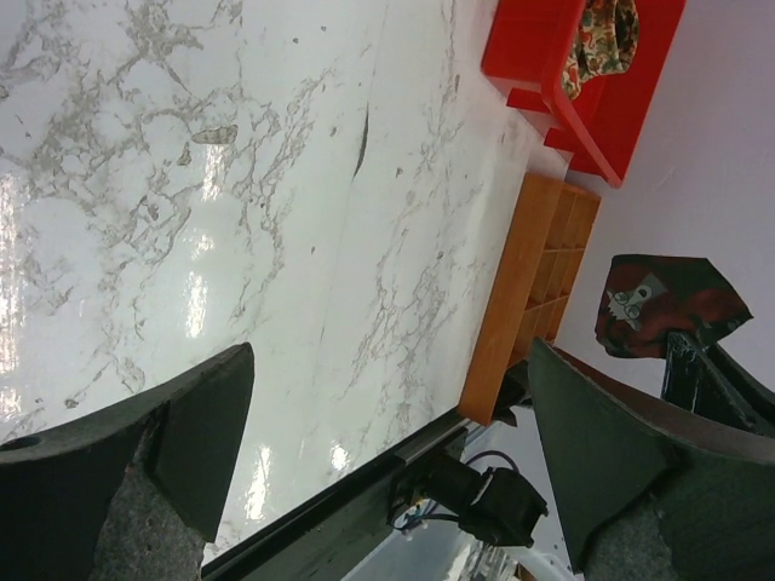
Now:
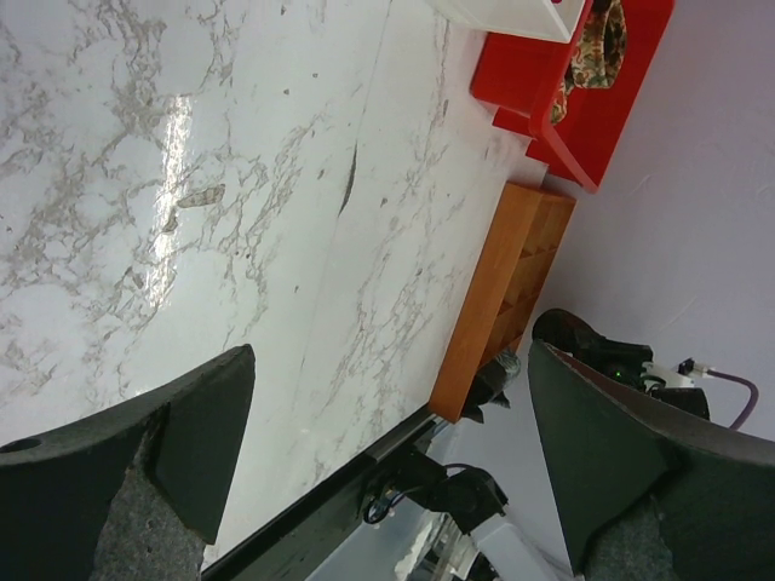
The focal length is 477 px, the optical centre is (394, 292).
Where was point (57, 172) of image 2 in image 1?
[74, 85]
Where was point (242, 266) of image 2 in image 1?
[257, 216]
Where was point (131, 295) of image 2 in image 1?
[146, 226]
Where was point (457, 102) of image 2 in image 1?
[468, 79]
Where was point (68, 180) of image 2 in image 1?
[84, 95]
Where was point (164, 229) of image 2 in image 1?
[178, 162]
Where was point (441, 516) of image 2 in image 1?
[479, 542]
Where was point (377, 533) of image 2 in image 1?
[410, 545]
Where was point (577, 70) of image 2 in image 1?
[590, 56]
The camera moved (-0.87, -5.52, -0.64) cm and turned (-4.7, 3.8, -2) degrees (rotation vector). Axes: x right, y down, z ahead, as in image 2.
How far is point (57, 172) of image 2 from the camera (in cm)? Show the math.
Match in image 1: (74, 85)
Lens distortion: small
Without the rotation = (74, 85) rotated by (4.7, -3.8, 2) degrees = (20, 12)
Disparity in y = 12 - 172 = -160 px
Pixels from centre = 12 - 292 = -280 px
Depth = (focal length · move down - pixels from centre · move ahead) / disparity = (477 · (-5.52) - (-280) · (-0.64)) / (-160) = (-2633.04 - 179.2) / (-160) = -2812.24 / (-160) = 17.6 cm
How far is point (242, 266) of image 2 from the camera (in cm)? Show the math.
Match in image 1: (257, 216)
Lens distortion: small
Without the rotation = (257, 216) rotated by (4.7, -3.8, 2) degrees = (223, 168)
Disparity in y = 168 - 266 = -98 px
Pixels from centre = 168 - 292 = -124 px
Depth = (focal length · move down - pixels from centre · move ahead) / disparity = (477 · (-5.52) - (-124) · (-0.64)) / (-98) = (-2633.04 - 79.36) / (-98) = -2712.4 / (-98) = 27.7 cm
